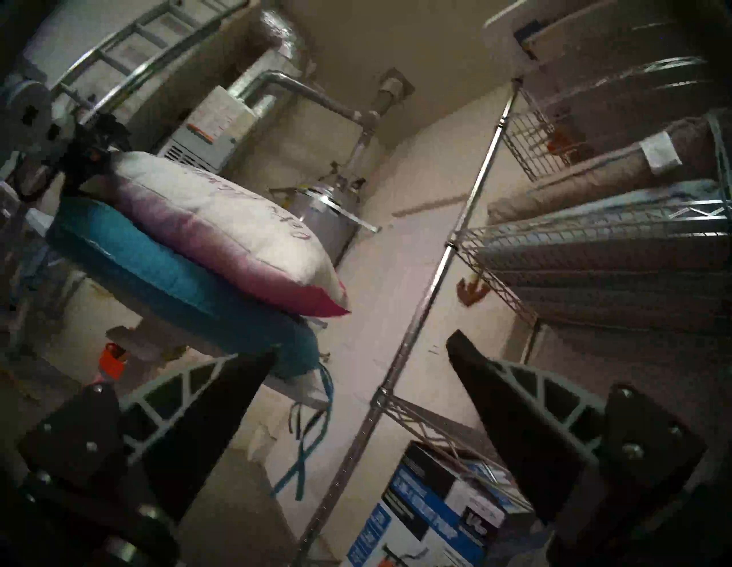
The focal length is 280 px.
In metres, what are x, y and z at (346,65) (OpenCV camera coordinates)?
(-0.147, -1.968, 2.359)

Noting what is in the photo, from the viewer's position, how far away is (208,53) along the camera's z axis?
163.8cm

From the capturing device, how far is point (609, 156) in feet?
1.349

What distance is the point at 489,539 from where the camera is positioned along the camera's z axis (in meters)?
0.269

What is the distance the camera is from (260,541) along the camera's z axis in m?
1.065

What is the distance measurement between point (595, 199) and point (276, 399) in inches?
83.32

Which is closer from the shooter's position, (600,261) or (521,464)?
(521,464)

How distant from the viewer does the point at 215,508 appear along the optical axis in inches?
44.42

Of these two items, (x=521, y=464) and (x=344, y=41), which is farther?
(x=344, y=41)

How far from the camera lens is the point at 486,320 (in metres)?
1.043

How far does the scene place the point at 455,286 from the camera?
1.260 meters

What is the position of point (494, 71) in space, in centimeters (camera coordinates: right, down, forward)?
(97.7, -152.4, 179.6)

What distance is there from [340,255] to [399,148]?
4.458 ft

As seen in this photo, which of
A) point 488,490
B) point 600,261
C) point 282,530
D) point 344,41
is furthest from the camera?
point 344,41

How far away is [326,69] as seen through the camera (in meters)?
2.479

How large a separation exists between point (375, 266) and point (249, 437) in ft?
5.103

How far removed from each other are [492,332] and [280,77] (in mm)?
2186

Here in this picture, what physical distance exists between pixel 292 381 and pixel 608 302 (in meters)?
0.647

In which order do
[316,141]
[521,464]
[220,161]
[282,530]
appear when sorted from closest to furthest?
[521,464]
[282,530]
[220,161]
[316,141]

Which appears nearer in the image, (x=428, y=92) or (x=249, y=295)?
(x=249, y=295)

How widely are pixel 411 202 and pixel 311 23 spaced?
6.009 feet

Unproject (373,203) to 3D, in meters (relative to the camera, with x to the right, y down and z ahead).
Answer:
(0.111, -0.728, 2.647)

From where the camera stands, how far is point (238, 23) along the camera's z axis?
65.51 inches
